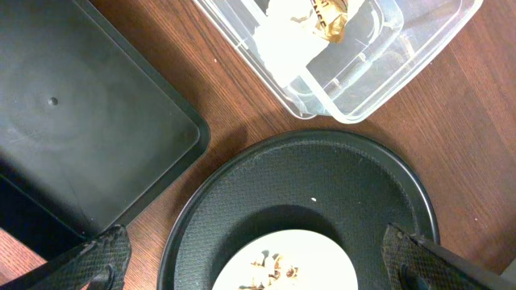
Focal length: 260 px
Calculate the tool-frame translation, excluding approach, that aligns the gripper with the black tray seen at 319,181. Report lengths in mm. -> To center the black tray seen at 319,181 on the tool axis, the gripper moves 76 millimetres to the right and 110 millimetres down.
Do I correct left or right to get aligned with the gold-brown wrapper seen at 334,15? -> The answer is right.
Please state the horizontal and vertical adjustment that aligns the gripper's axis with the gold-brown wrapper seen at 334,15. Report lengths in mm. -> In the end effector's frame, pointing the fingers straight at the gold-brown wrapper seen at 334,15 calls for a shift of 77 millimetres to the right and 75 millimetres up.
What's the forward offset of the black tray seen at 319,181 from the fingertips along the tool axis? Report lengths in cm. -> Approximately 20.1 centimetres.
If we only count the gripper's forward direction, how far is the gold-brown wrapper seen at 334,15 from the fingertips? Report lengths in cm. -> That'd be 22.5 centimetres.
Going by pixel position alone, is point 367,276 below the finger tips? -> Yes.
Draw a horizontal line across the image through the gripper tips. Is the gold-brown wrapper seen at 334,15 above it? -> Yes.
